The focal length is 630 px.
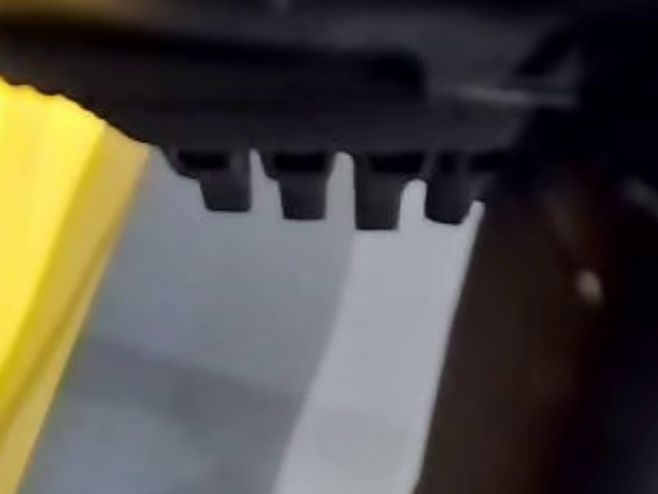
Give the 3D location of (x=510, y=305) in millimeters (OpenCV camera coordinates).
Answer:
(16, 5, 58)

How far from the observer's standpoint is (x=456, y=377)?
6.8 centimetres

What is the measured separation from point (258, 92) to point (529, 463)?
1.51 inches

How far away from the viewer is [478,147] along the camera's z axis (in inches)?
2.64

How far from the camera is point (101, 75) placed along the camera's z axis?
55 mm

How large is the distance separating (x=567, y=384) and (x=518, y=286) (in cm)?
1.1

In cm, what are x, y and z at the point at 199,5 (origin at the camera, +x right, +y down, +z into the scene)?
(-0.9, -1.7, 4.8)

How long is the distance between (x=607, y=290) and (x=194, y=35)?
35 mm

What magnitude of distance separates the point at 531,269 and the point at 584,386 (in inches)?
0.44

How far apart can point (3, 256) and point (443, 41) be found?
1.192 ft

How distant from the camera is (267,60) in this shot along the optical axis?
5.2 centimetres

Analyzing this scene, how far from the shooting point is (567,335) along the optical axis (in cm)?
4.9

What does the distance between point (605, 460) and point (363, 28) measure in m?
0.037

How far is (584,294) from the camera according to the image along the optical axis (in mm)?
48

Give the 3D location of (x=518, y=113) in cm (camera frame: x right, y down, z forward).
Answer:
(1.6, -1.1, 5.7)

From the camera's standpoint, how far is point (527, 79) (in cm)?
5.4

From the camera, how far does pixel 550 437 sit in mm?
51

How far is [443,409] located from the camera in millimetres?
71
